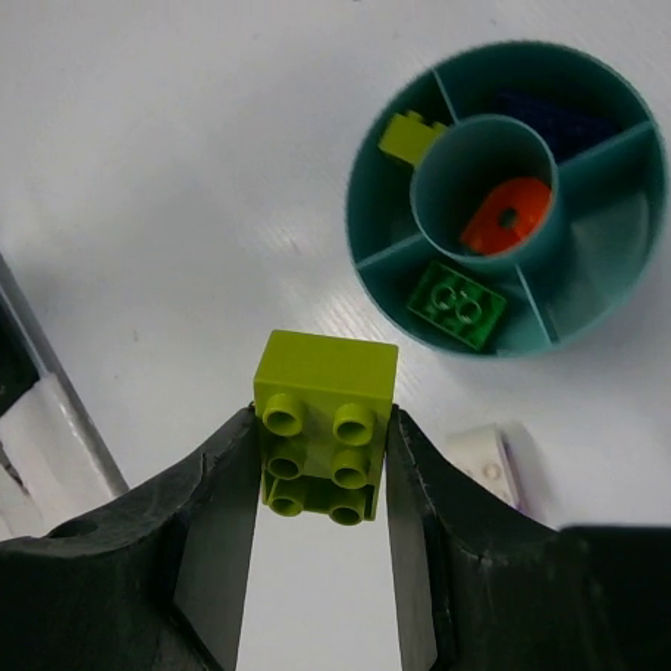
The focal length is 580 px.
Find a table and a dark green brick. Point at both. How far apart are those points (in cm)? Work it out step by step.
Table: pixel (156, 176), depth ~ 46.7 cm
Dark green brick: pixel (457, 306), depth ~ 31.8 cm
Gap in the image plane ~ 24.4 cm
Depth gap = 46.7 - 31.8 = 14.9 cm
Distance = sqrt(gap in the image plane**2 + depth gap**2) = sqrt(24.4**2 + 14.9**2) = 28.6 cm
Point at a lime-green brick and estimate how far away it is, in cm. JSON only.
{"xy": [326, 385], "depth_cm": 12.7}
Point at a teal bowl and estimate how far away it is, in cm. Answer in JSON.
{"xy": [596, 253], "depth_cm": 32.2}
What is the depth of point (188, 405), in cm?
45.4
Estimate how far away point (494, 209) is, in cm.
31.0
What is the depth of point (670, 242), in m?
0.32
